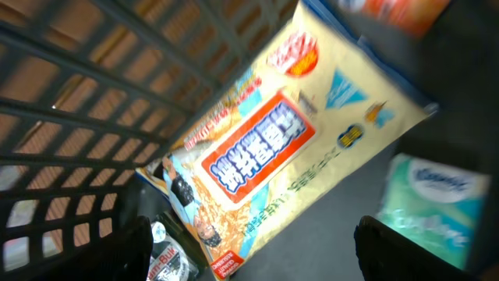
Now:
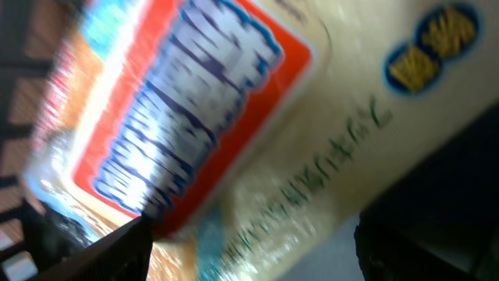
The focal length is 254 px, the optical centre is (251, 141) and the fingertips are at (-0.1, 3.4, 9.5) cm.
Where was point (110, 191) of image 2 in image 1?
[217, 172]
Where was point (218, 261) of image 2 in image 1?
[258, 211]
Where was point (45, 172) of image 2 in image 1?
[187, 158]
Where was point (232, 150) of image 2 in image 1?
[281, 159]
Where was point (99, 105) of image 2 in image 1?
[230, 133]
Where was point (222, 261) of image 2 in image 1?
[263, 213]
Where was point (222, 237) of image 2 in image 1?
[265, 200]
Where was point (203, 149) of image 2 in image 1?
[269, 158]
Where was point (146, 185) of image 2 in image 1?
[236, 171]
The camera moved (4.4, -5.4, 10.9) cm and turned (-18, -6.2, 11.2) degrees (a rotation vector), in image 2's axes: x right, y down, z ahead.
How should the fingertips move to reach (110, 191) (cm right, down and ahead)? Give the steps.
Same point in image 1: (217, 172)
Lens distortion: small
Without the rotation = (217, 172) rotated by (18, 6.2, -11.2) degrees = (243, 95)
Parallax in x = 243 - 110 = 133 px
Pixels from centre = 243 - 251 = -8 px
Depth = (focal length * move right - pixels from centre * move ahead) / parallax = (254 * 4.4 - (-8) * 10.9) / 133 = (1117.6 - (-87.2)) / 133 = 1204.8 / 133 = 9.1 cm
Right of the camera = (x - centre x) * depth / focal length = (110 - 251) * 9.1 / 254 = -5.1 cm
Down from the camera = (y - centre y) * depth / focal length = (191 - 141) * 9.1 / 254 = 1.8 cm
Offset = (right, down, depth) - fingertips = (-5.1, 1.8, 9.1) - (-0.1, 3.4, 9.5) = (-5.0, -1.6, -0.4) cm
Would the fingertips close on that exact spot? no
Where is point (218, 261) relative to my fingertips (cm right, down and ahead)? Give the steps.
Same point in image 1: (258, 211)
Lens distortion: small
Without the rotation = (258, 211) rotated by (18, 6.2, -11.2) degrees = (291, 125)
Parallax in y = 125 - 261 = -136 px
Pixels from centre = 125 - 141 = -16 px
Depth = (focal length * move down - pixels from centre * move ahead) / parallax = (254 * (-5.4) - (-16) * 10.9) / (-136) = (-1371.6 - (-174.4)) / (-136) = -1197.2 / (-136) = 8.8 cm
Right of the camera = (x - centre x) * depth / focal length = (218 - 251) * 8.8 / 254 = -1.1 cm
Down from the camera = (y - centre y) * depth / focal length = (261 - 141) * 8.8 / 254 = 4.2 cm
Offset = (right, down, depth) - fingertips = (-1.1, 4.2, 8.8) - (-0.1, 3.4, 9.5) = (-1.0, 0.8, -0.7) cm
Would the fingertips close on that exact spot? yes
